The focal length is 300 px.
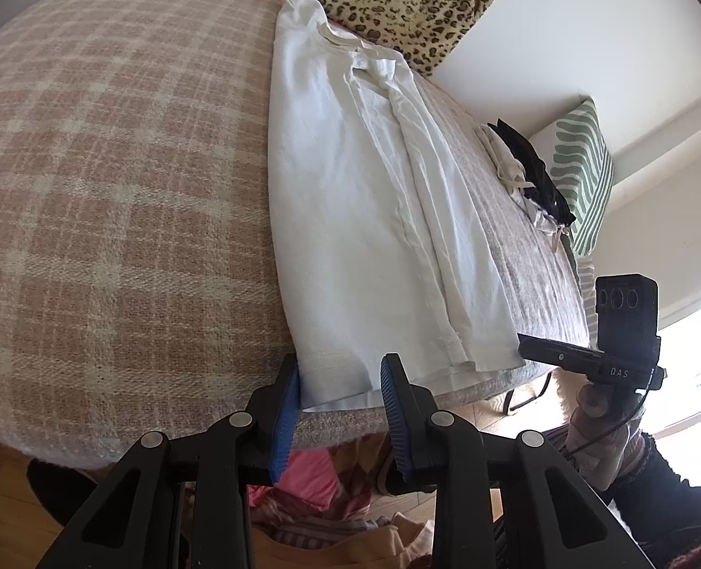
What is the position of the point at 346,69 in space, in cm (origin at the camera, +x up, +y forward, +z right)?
(21.6, 24.8, -0.3)

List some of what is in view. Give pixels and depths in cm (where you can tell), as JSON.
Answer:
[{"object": "dark clothes", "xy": [534, 168], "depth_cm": 48.1}, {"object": "striped pillow", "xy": [583, 174], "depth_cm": 74.4}, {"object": "leopard-print bag", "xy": [398, 2]}]

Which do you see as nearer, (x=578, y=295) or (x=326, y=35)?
(x=326, y=35)

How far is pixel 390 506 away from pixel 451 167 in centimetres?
63.6

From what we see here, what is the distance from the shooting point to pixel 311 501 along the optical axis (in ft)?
1.34

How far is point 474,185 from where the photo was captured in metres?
0.36

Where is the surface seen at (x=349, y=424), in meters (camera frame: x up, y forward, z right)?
(-0.067, 0.134, 0.000)

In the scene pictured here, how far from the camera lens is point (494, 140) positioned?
518mm

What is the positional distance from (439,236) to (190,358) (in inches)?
7.15

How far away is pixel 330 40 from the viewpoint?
28.7cm

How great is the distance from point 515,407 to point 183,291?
1.14 meters

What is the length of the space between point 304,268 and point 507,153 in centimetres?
54.5

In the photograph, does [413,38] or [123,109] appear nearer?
[123,109]

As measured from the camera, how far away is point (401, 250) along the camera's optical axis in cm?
18.7

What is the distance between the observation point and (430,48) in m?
0.47

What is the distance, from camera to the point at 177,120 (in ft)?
0.44

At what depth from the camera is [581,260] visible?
1028 mm

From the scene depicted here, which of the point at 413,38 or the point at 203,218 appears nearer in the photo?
the point at 203,218
